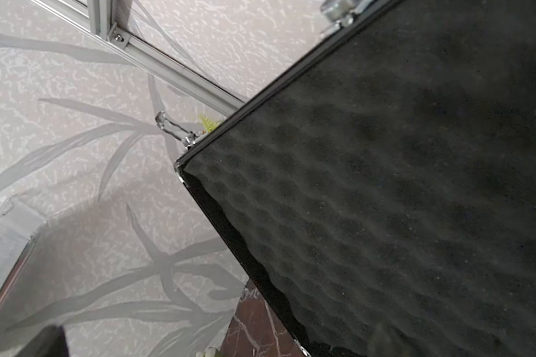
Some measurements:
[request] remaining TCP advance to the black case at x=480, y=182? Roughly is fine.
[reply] 5 centimeters
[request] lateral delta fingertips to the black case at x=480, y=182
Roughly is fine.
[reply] right 10 centimeters
